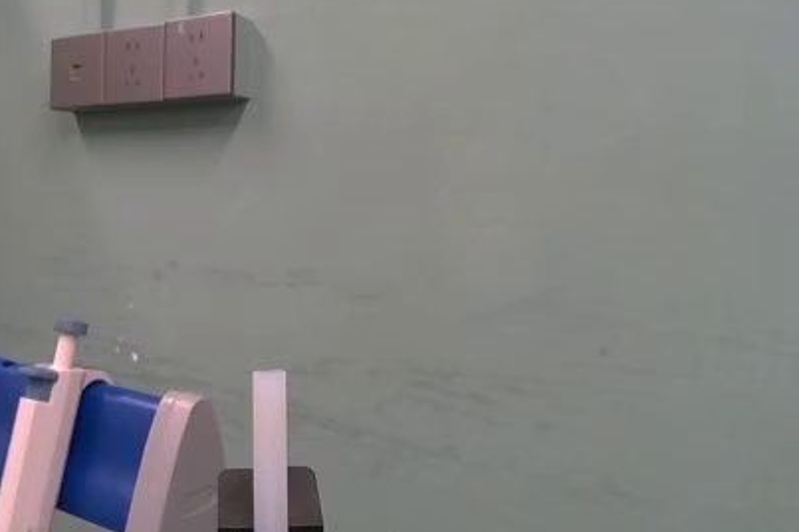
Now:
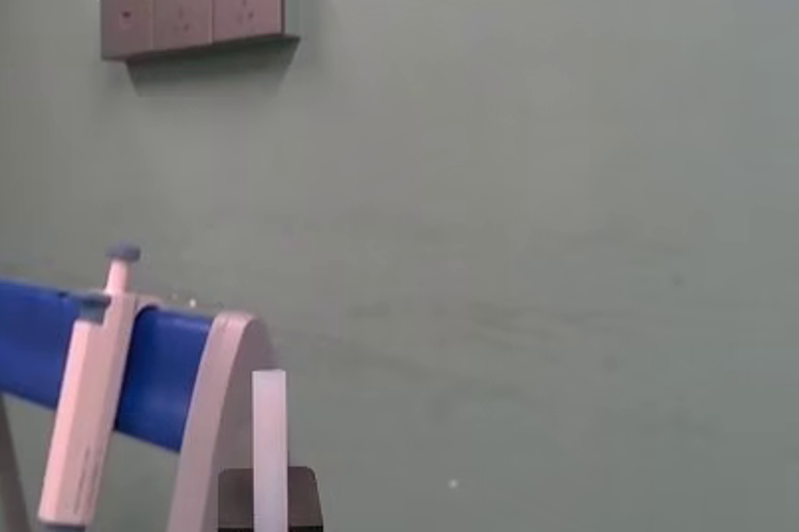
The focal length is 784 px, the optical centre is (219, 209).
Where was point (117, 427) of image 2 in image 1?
[60, 506]
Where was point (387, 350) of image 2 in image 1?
[327, 409]
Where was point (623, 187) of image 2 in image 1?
[554, 258]
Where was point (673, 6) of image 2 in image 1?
[601, 90]
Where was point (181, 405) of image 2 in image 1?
[126, 486]
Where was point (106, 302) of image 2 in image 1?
[52, 379]
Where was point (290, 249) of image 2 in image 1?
[234, 305]
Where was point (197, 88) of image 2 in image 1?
[145, 142]
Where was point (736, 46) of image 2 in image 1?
[658, 130]
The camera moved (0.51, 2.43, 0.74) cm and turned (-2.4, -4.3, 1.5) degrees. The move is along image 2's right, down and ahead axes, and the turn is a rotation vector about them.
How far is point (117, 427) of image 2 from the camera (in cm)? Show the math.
In image 1: (60, 506)
Lens distortion: small
Without the rotation = (60, 506) rotated by (2.4, 4.3, -1.5) degrees = (129, 469)
Disparity in y = 469 - 427 = 42 px
Pixels from centre = 469 - 209 = 260 px
Depth = (focal length * move down - pixels from centre * move ahead) / disparity = (784 * 2.43 - 260 * 0.74) / 42 = (1905.12 - 192.4) / 42 = 1712.72 / 42 = 40.8 cm
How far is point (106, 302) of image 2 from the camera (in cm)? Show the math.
In image 1: (52, 379)
Lens distortion: small
Without the rotation = (52, 379) rotated by (2.4, 4.3, -1.5) degrees = (118, 346)
Disparity in y = 346 - 302 = 44 px
Pixels from centre = 346 - 209 = 137 px
Depth = (focal length * move down - pixels from centre * move ahead) / disparity = (784 * 2.43 - 137 * 0.74) / 44 = (1905.12 - 101.38) / 44 = 1803.74 / 44 = 41.0 cm
